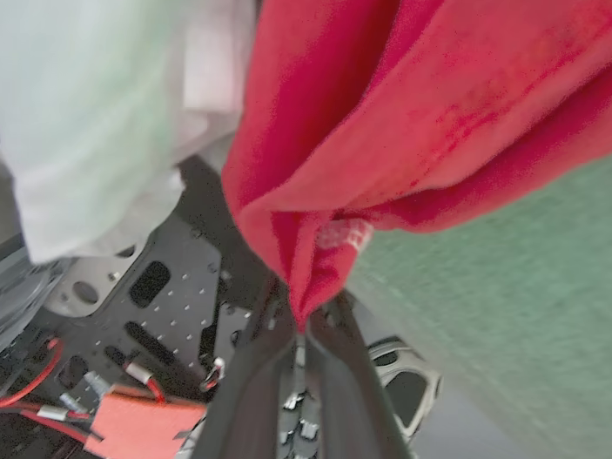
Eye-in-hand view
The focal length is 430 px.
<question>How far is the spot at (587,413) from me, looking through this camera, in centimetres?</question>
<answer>About 12.5 cm</answer>
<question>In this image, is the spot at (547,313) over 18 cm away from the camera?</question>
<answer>No</answer>
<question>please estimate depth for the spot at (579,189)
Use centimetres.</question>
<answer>About 8.7 cm</answer>
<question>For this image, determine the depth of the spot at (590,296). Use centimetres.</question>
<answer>About 10.3 cm</answer>
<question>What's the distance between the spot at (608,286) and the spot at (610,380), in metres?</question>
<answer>About 0.033 m</answer>
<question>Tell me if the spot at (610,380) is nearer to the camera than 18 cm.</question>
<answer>Yes</answer>
